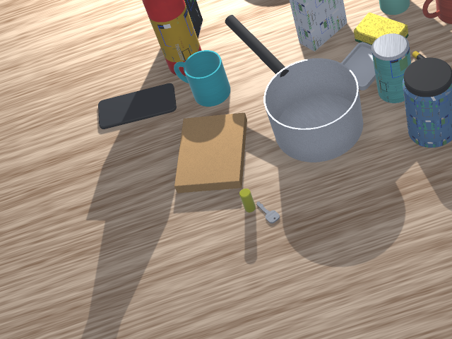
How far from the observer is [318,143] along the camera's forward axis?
1640 millimetres

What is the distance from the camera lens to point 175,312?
5.107ft

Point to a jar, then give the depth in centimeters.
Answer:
(429, 102), 154.4 centimeters

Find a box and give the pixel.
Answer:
[211, 153]

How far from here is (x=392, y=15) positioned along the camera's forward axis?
1.867m

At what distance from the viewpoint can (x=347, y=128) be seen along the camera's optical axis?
1.641 m

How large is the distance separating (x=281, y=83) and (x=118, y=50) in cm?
43.4

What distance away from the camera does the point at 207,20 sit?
198.5 centimetres

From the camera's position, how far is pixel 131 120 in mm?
1844

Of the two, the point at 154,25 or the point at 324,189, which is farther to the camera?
the point at 154,25

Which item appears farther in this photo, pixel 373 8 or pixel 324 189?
pixel 373 8

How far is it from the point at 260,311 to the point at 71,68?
751 mm

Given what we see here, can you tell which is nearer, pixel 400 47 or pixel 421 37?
pixel 400 47

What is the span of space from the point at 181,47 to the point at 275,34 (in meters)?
0.206

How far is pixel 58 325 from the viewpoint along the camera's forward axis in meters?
1.594

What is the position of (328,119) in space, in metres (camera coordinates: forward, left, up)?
(1.732, -0.190, 0.092)

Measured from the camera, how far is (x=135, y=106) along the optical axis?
1.862 meters

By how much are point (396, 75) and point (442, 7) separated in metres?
0.226

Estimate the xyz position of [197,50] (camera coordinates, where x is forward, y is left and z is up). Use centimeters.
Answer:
(187.1, 5.7, 23.8)
